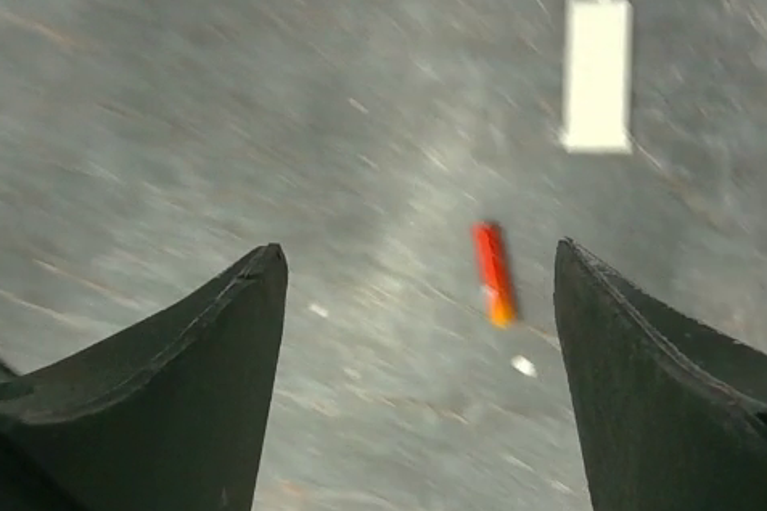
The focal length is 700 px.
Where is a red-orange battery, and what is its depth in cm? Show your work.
Pixel: (500, 309)
Endpoints: (485, 221), (504, 327)
Apparent span = sqrt((504 - 485)^2 + (327 - 221)^2) = 108 px
True span: about 4.5 cm
Distance = focal length * true span / apparent span = 700 * 4.5 / 108 = 29.2 cm
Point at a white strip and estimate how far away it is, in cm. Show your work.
Pixel: (595, 132)
Endpoints: (566, 72), (629, 72)
Apparent span = 629 - 566 = 63 px
True span: about 2.5 cm
Distance = focal length * true span / apparent span = 700 * 2.5 / 63 = 27.8 cm
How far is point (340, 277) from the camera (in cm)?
32.3
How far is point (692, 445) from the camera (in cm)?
7.1
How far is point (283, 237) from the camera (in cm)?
33.2
